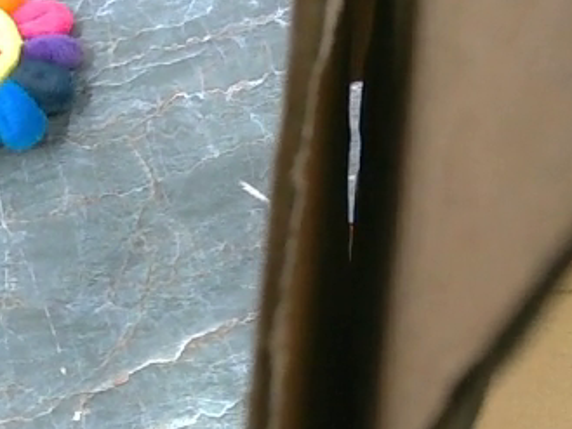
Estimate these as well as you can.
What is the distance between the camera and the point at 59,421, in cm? 21 centimeters
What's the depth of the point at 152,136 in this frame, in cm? 23 centimeters
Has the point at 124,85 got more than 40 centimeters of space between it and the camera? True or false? false
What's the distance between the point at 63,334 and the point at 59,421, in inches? 1 inch
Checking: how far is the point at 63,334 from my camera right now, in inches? 8 inches
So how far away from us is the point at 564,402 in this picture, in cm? 20 centimeters
